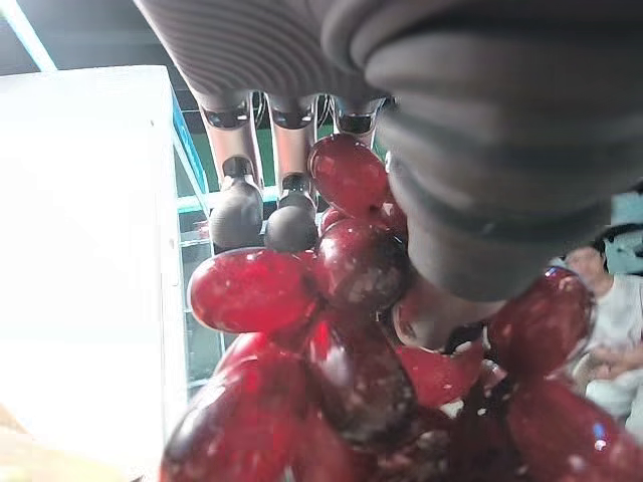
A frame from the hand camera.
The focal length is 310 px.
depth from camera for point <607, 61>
In camera coordinates, point <607, 61> has a depth of 4.1 centimeters.

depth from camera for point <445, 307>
In camera coordinates, point <445, 307> has a depth of 7.5 centimeters.

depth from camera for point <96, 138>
In camera coordinates, point <96, 138> has a depth of 101.7 centimeters.

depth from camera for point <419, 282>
In camera coordinates, point <419, 282> has a depth of 7.7 centimeters.

